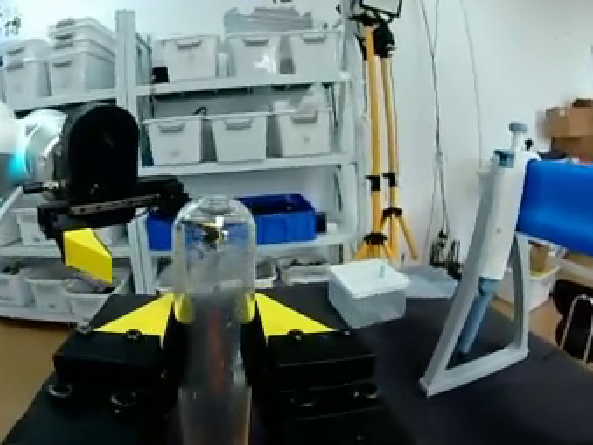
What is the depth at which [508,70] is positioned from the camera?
258.2cm

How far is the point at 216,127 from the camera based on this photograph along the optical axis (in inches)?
65.19

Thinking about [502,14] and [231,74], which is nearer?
[231,74]

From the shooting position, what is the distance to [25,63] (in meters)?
1.462

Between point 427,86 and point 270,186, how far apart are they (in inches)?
53.39

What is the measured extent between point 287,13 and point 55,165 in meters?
2.270

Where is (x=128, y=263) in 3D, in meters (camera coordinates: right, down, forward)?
(-0.998, 0.273, 2.063)

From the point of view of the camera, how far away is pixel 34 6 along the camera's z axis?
1.800 m

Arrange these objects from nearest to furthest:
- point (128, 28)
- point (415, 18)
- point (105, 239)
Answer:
point (128, 28), point (105, 239), point (415, 18)

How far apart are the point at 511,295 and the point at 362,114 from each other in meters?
1.416

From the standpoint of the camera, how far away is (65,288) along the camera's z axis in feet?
5.581

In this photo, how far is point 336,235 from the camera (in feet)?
6.370

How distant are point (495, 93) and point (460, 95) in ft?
1.305

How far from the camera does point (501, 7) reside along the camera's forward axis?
2473mm

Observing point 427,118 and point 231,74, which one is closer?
point 231,74

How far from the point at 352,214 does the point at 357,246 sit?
359mm

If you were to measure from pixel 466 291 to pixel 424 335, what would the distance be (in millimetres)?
195

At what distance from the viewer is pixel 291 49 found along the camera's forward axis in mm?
1741

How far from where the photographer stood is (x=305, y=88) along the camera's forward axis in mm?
2145

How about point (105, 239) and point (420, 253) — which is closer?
point (105, 239)

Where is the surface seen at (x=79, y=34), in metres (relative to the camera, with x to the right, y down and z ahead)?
(-1.105, -0.968, 1.490)

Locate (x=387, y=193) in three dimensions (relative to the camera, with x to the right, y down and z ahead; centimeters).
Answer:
(57.2, -16.5, 226.0)

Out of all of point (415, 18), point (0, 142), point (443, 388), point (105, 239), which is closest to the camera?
point (0, 142)
